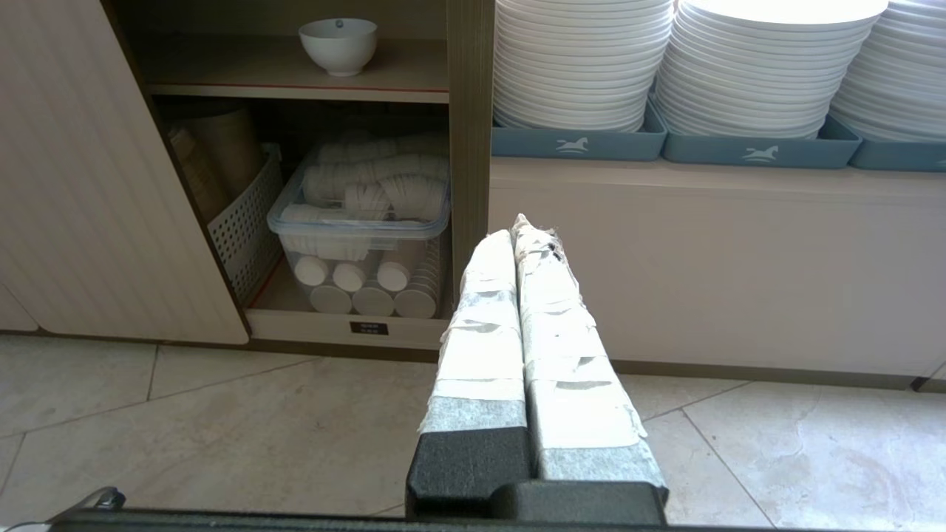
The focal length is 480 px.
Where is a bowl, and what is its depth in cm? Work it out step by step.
Location: (340, 39)
Edges: (304, 47), (375, 47)
Size in the image = 375 - 304 = 71 px
Physical size: about 10.5 cm
Distance = focal length * physical size / size in the image = 480 * 10.5 / 71 = 71.0 cm
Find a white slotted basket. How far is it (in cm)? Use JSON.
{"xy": [247, 246], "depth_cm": 94.4}
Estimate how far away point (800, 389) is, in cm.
90.0
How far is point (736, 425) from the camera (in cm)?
84.2
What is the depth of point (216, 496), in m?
0.747
